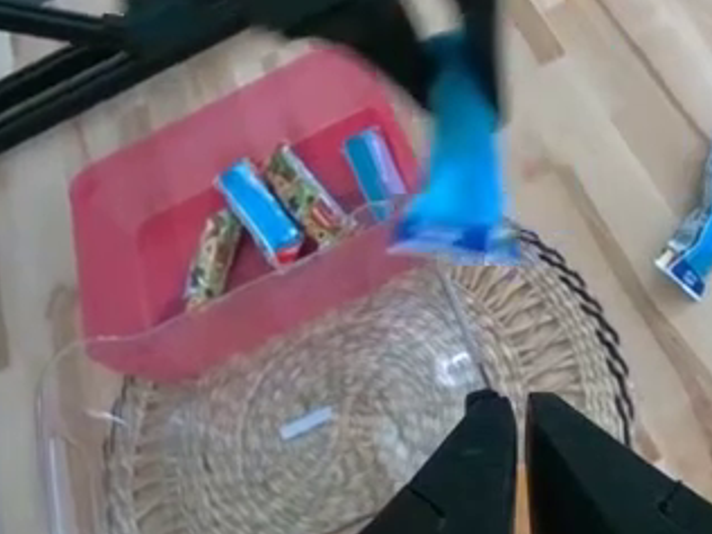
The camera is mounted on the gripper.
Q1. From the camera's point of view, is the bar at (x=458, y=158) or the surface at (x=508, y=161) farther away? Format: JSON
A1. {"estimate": "surface at (x=508, y=161)"}

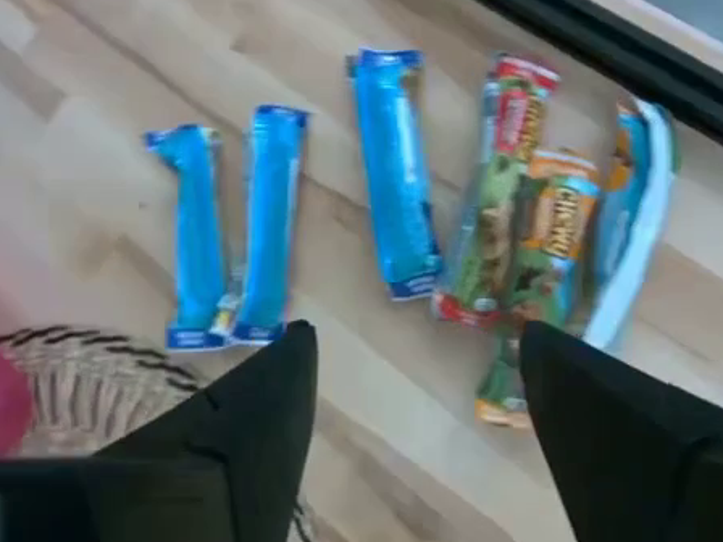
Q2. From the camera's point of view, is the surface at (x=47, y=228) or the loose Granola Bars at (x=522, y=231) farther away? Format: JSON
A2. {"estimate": "surface at (x=47, y=228)"}

